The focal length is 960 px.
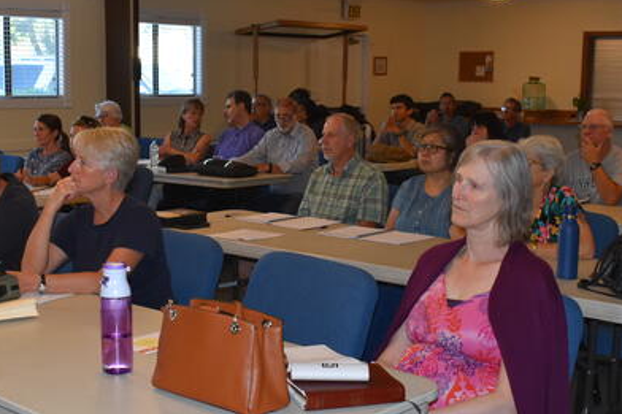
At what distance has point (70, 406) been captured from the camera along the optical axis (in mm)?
1952

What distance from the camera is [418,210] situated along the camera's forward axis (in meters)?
4.60

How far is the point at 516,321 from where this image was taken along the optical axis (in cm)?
233

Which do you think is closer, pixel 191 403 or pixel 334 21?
pixel 191 403

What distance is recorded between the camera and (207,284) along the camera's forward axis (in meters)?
3.31

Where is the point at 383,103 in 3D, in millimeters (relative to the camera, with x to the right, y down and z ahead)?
(1077, -1547, 14676)

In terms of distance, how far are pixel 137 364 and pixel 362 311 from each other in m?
0.68

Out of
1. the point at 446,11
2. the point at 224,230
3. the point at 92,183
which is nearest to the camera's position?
the point at 92,183

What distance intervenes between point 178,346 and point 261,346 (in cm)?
23

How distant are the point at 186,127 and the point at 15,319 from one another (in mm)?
6279

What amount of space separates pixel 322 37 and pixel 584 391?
1026cm

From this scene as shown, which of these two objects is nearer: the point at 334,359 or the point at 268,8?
the point at 334,359

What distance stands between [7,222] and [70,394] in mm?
1633

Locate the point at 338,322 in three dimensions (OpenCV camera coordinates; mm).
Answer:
(77, 324, 2686)

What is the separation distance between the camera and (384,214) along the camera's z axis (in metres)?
5.16

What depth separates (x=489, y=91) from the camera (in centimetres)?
1502

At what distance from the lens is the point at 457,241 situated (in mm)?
2674

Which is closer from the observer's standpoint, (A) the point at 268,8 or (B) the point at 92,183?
(B) the point at 92,183

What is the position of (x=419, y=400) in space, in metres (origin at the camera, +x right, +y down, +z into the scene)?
(0.23, 0.42, 2.09)

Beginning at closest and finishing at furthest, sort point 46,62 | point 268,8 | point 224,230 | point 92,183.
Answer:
point 92,183, point 224,230, point 46,62, point 268,8

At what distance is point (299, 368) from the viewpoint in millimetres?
2019

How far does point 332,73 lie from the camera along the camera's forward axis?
13.8 metres

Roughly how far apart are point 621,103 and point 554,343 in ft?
40.0
